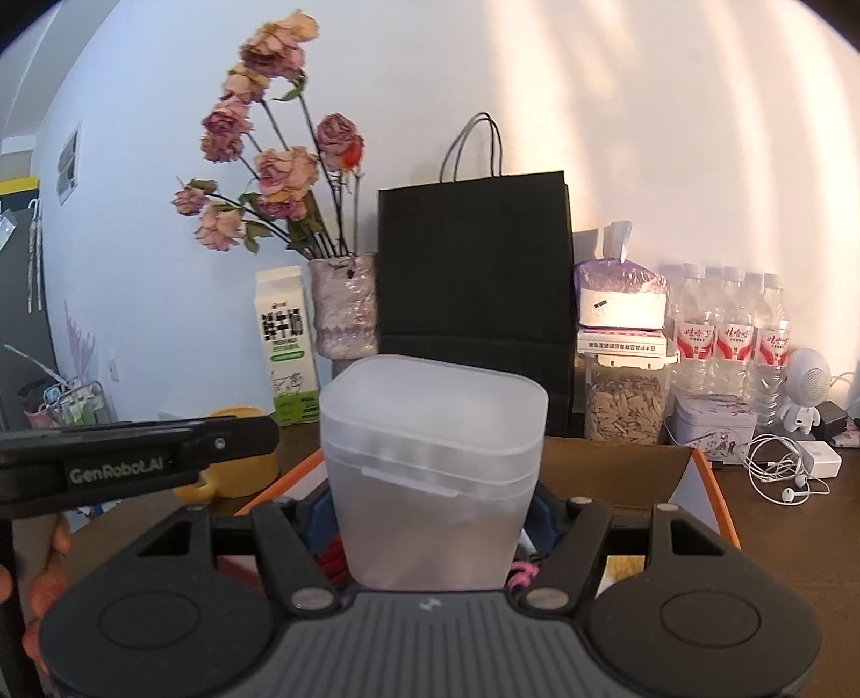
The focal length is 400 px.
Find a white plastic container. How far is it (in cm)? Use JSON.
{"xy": [431, 449], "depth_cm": 9.2}
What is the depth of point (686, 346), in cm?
44.4
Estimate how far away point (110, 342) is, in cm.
116.6
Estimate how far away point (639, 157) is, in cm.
43.1
